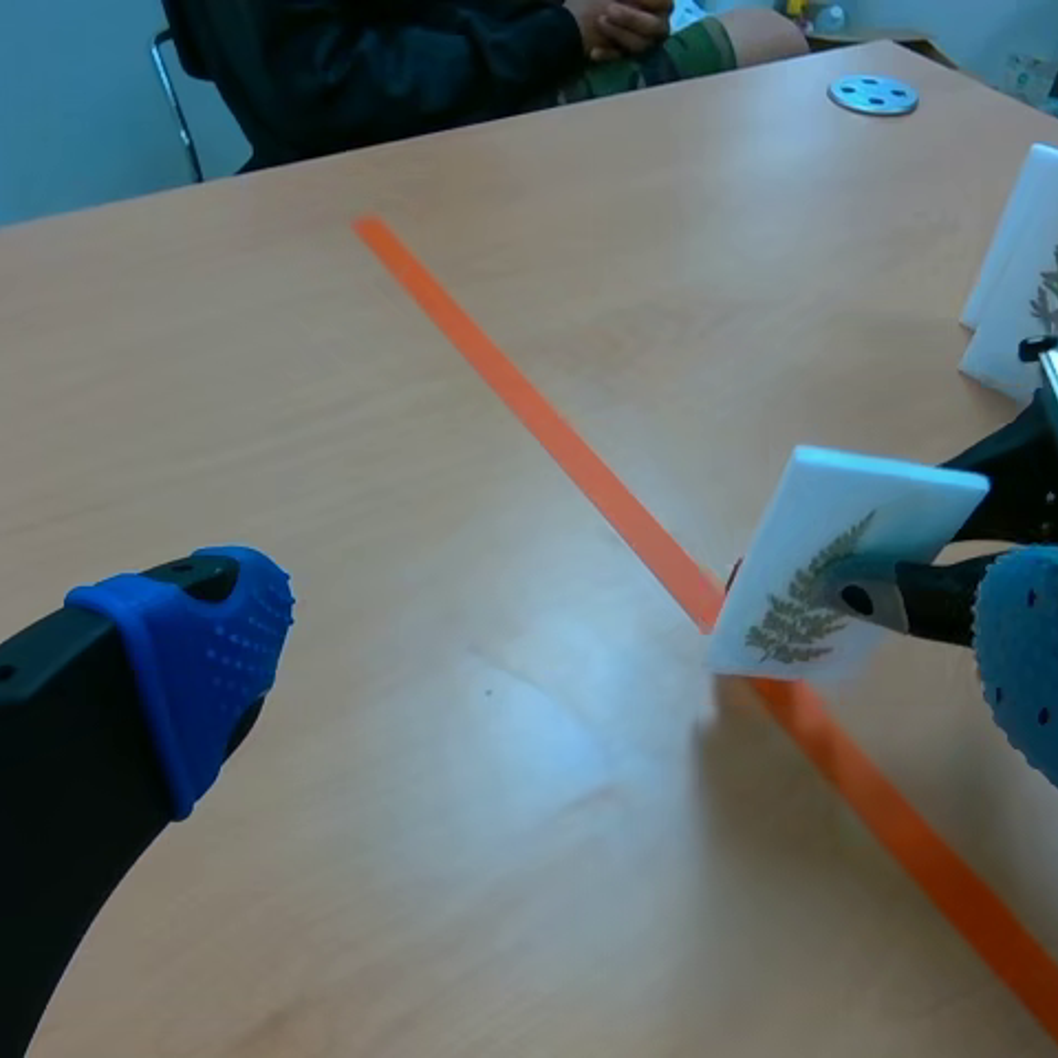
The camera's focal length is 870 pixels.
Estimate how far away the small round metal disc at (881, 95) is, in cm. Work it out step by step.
Physical size ≈ 7.1 cm
Edge pixels: (829, 95), (918, 95)
Size in the image = 918 − 829 = 89 px
Distance from the camera = focal length × physical size ÷ size in the image = 870 × 7.1 ÷ 89 = 69.4 cm
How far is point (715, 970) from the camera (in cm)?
26.9
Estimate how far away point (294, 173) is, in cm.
57.0
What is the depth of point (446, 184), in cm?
57.0
